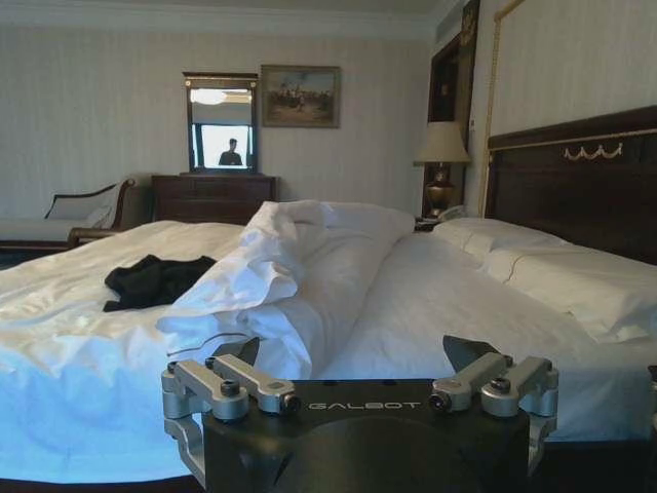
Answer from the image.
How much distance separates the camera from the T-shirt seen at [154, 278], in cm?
It's 104.6 cm away.
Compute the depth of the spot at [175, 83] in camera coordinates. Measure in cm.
Maybe 400.9 cm.
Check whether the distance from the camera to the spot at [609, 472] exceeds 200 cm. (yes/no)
No
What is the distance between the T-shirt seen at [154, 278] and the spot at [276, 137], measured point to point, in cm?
approx 335.9 cm
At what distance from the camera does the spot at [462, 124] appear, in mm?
Looks like 3164 mm.
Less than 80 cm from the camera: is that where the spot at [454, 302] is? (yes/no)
No
